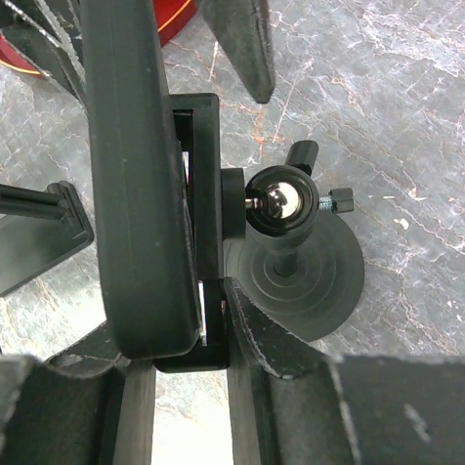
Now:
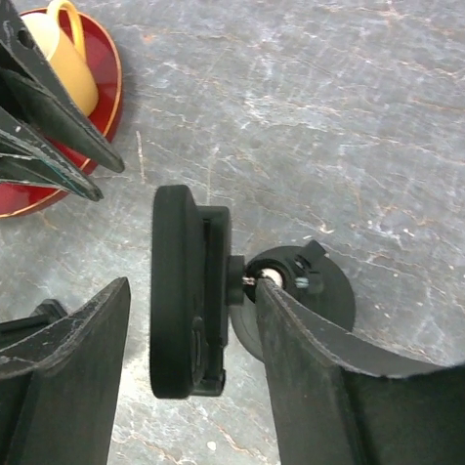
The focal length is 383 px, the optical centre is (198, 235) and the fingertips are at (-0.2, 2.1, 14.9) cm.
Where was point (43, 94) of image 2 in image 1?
out of view
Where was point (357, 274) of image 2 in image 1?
[437, 258]
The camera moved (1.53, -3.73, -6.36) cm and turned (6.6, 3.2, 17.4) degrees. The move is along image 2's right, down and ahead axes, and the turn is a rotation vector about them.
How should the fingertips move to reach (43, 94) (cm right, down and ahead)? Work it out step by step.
Match in image 1: out of view, so can't triangulate
Depth by eye ≈ 20.3 cm
Right of the camera = (x − centre x) × depth ÷ focal length = (43 − 198) × 20.3 ÷ 383 = -8.2 cm
Down from the camera = (y − centre y) × depth ÷ focal length = (94 − 235) × 20.3 ÷ 383 = -7.5 cm
From the fingertips = (right, down, depth) − fingertips = (-8.2, -7.5, 20.3) − (-0.2, 2.1, 14.9) = (-8.0, -9.6, 5.4) cm
Between the fingers? no
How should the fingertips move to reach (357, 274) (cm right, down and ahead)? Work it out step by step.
Match in image 1: (437, 258)
Lens distortion: small
Corrected for the turn = (437, 258) rotated by (-6.6, -3.2, -17.4) degrees = (412, 233)
Disparity in x = 412 − 357 = 55 px
Pixels from centre = 412 − 198 = 214 px
Depth = (focal length × move right − pixels from centre × move ahead) ÷ disparity = (383 × 1.53 − 214 × (-6.36)) ÷ 55 = (585.99 − (-1361.04)) ÷ 55 = 1947.03 ÷ 55 = 35.4 cm
Right of the camera = (x − centre x) × depth ÷ focal length = (357 − 198) × 35.4 ÷ 383 = 14.7 cm
Down from the camera = (y − centre y) × depth ÷ focal length = (274 − 235) × 35.4 ÷ 383 = 3.6 cm
From the fingertips = (right, down, depth) − fingertips = (14.7, 3.6, 35.4) − (-0.2, 2.1, 14.9) = (14.9, 1.5, 20.5) cm
Between the fingers? no
